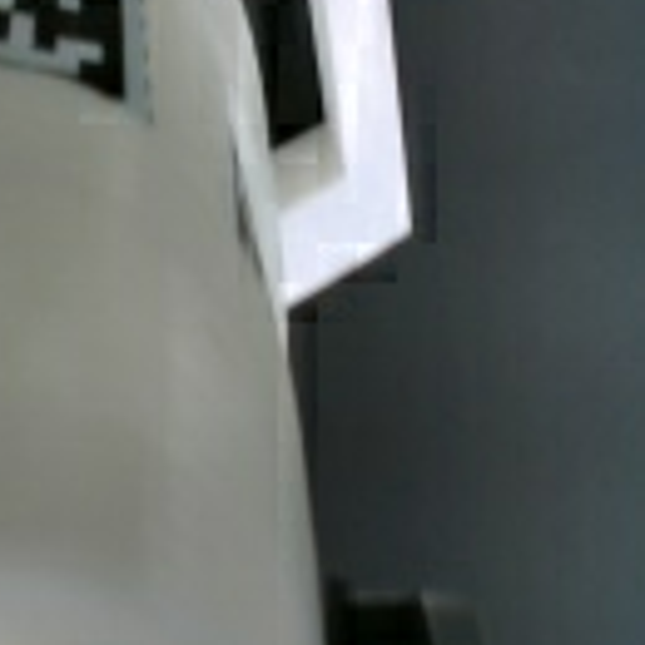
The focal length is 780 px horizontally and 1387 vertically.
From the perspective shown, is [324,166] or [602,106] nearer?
[324,166]

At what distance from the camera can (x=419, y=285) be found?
12.28 inches

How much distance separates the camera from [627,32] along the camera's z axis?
1.004 feet

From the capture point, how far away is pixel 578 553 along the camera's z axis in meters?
0.366

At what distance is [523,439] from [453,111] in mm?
92

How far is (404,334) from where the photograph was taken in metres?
0.316

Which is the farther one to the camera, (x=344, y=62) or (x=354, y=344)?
(x=354, y=344)

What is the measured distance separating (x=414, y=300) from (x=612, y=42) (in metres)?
0.092

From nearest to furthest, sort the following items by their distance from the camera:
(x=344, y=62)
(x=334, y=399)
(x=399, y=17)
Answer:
(x=344, y=62)
(x=399, y=17)
(x=334, y=399)

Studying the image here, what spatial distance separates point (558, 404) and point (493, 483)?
0.032m

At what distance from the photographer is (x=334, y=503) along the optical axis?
0.329 meters

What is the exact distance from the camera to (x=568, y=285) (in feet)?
1.077

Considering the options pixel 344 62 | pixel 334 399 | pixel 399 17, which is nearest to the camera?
pixel 344 62

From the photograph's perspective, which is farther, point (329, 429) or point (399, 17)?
point (329, 429)

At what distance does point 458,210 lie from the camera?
0.308 meters

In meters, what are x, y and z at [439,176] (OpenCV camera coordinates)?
(0.044, -0.031, 0.302)

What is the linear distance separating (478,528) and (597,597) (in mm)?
66

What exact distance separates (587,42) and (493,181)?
45mm

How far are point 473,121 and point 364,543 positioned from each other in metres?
0.109

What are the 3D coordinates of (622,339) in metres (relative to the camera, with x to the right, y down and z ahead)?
(0.124, 0.004, 0.341)

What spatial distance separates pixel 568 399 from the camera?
13.49 inches

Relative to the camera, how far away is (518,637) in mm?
370

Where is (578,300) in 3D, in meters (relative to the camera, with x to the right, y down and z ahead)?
(0.103, -0.006, 0.331)
